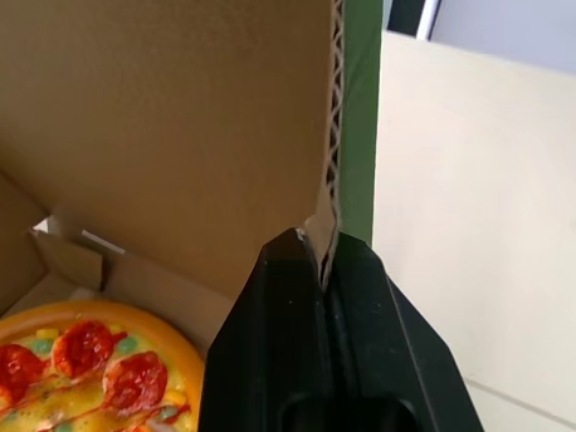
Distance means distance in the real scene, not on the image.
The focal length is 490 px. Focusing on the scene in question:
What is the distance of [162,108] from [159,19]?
0.032m

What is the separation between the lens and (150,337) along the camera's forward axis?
267mm

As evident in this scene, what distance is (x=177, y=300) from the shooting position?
0.296 meters

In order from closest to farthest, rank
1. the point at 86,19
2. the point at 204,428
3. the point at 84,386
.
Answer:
1. the point at 204,428
2. the point at 86,19
3. the point at 84,386

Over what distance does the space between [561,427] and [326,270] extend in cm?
26.6

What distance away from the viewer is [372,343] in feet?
0.212

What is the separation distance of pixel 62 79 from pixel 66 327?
171 millimetres

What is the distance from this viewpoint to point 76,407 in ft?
0.790

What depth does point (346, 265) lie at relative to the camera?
0.246 feet

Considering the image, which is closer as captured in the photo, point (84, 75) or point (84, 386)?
point (84, 75)

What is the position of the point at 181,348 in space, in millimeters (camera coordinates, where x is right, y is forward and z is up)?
(-57, 265, -71)

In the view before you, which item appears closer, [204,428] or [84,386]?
[204,428]

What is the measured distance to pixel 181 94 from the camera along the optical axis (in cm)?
12.0

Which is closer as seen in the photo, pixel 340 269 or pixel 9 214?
pixel 340 269

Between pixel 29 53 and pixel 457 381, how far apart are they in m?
0.142

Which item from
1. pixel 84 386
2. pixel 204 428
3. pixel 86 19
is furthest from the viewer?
pixel 84 386

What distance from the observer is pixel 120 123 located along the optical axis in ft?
0.492

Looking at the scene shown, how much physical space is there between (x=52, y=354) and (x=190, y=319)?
7.5 centimetres

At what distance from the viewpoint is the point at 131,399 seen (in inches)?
9.62

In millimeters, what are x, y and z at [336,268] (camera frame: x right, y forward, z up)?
(7, 75, -8)

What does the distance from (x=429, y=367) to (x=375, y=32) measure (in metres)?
0.049

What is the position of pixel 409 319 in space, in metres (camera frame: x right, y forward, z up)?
(0.017, 0.069, -0.014)

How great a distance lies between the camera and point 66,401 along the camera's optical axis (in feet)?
0.796
